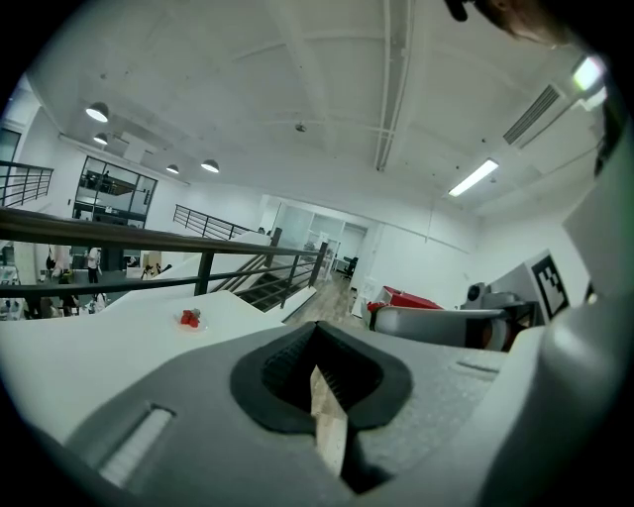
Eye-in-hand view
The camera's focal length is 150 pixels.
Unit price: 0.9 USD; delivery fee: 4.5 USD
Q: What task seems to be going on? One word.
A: Grasping
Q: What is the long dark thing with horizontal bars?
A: A metal railing
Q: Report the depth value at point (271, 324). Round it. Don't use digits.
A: sixty-five centimetres
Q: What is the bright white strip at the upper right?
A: A ceiling light
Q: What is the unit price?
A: The unit price is 0.9 USD.
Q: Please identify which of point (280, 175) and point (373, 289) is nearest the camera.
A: point (373, 289)
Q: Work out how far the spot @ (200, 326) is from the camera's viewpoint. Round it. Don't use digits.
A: forty-three centimetres
